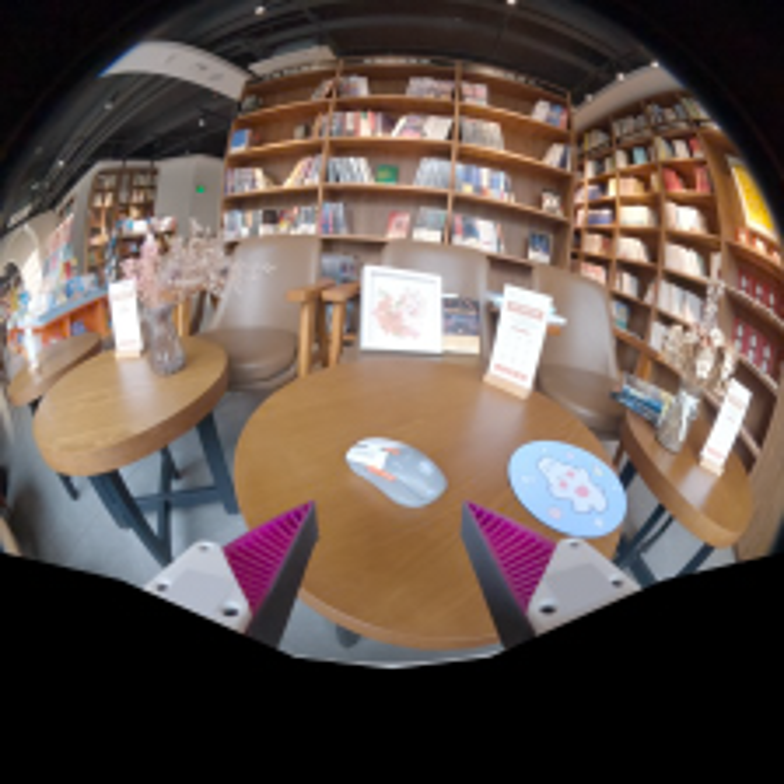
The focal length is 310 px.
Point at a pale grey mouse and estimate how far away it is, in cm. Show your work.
Location: (400, 470)
Edge pixels: (383, 489), (412, 449)
Size in the image = √((412 - 383)² + (489 - 449)²) = 49 px
Physical size ≈ 5.7 cm
Depth = focal length · physical size / size in the image = 310 · 5.7 / 49 = 36.1 cm
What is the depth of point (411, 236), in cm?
200.9
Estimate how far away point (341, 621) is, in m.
0.208
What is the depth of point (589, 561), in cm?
7.8
